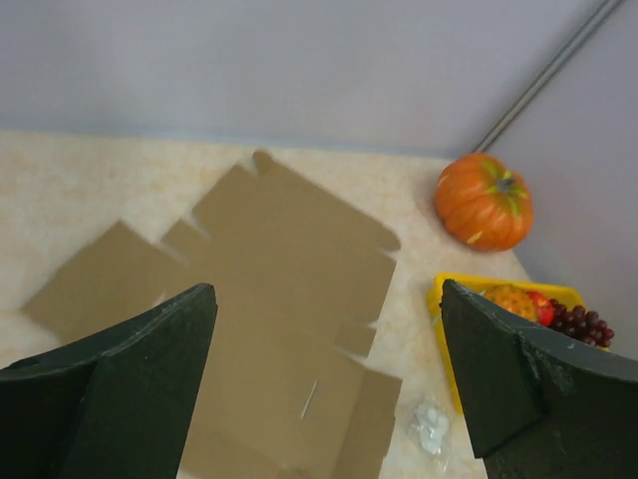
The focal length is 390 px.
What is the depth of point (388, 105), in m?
0.851
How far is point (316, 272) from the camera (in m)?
0.686
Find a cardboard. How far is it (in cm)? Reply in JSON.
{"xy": [297, 264], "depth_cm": 68.0}
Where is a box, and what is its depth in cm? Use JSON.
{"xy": [565, 294], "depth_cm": 82.0}
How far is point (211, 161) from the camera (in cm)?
74.4
